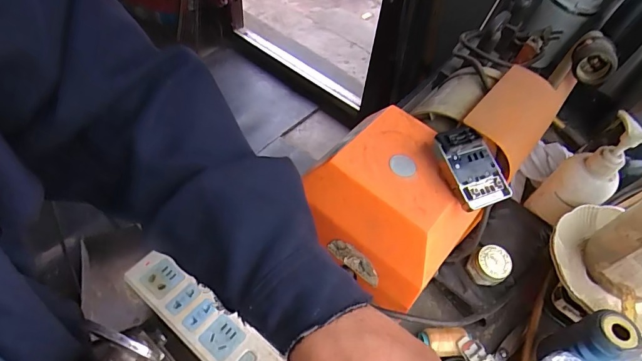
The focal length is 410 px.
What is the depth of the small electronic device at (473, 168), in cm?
35.3
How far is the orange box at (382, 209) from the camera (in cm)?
38.2
